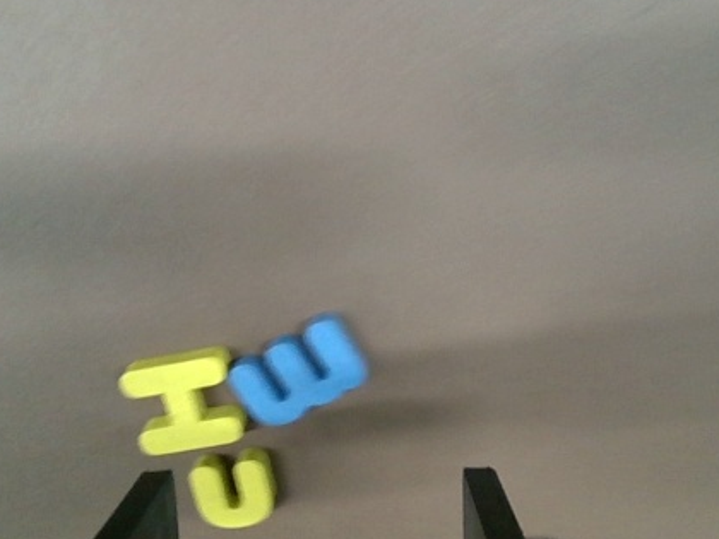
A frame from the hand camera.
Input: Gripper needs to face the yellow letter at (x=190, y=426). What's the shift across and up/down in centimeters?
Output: 4.1 centimetres to the left / 0.2 centimetres up
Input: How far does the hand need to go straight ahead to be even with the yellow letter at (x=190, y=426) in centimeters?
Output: roughly 3.9 centimetres
